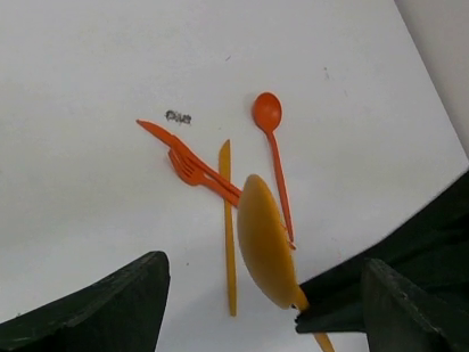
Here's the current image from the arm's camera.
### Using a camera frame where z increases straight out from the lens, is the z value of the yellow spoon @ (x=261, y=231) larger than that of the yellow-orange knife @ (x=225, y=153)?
No

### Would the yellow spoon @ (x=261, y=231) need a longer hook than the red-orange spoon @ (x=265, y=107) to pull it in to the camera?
No

